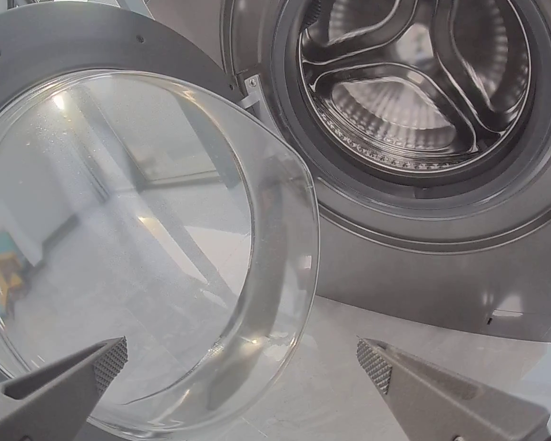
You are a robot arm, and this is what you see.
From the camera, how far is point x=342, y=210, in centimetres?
38.8 centimetres

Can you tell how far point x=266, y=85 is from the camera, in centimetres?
30.1 centimetres

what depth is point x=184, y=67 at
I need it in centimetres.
21.7 centimetres

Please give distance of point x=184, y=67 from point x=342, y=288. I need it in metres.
0.497 metres

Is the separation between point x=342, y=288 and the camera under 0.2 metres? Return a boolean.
False

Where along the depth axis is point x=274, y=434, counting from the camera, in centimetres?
40.0 centimetres

